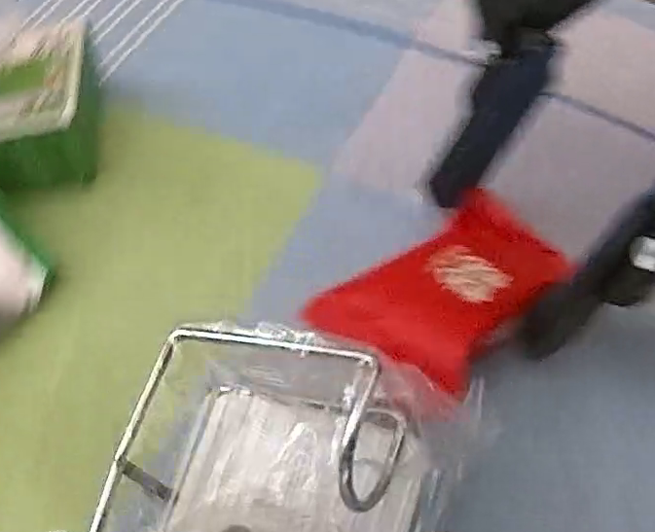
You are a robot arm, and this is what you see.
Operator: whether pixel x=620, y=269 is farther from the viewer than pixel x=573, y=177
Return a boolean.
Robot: false
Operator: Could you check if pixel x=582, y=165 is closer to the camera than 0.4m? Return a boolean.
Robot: true
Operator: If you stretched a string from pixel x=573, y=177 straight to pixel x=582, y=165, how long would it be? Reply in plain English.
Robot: Best guess: 0.007m.
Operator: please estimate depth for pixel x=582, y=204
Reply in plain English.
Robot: Looks like 0.219m.
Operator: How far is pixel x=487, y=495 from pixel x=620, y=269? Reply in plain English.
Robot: 0.062m
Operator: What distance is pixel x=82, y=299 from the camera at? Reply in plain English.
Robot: Depth: 0.198m.
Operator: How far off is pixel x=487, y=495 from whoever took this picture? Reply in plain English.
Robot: Close to 0.166m.
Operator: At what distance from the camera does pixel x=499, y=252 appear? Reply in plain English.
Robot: Close to 0.191m.
